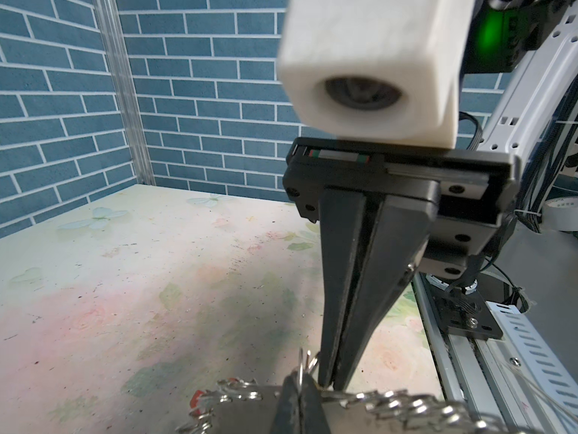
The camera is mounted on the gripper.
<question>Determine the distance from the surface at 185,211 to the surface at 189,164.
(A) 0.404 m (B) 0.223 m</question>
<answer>B</answer>
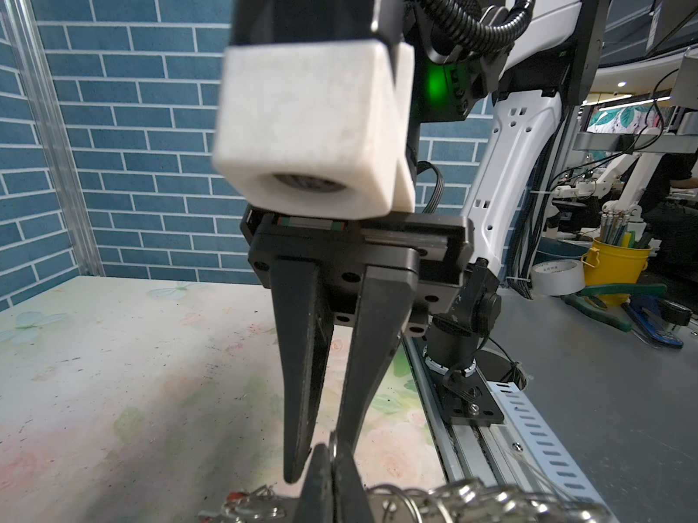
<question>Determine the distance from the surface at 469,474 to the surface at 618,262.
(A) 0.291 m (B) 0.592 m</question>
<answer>B</answer>
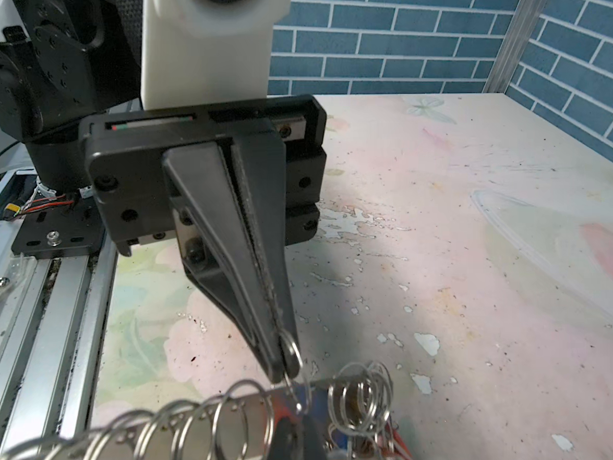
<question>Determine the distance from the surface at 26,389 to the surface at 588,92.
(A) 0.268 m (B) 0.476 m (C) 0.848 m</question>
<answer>C</answer>
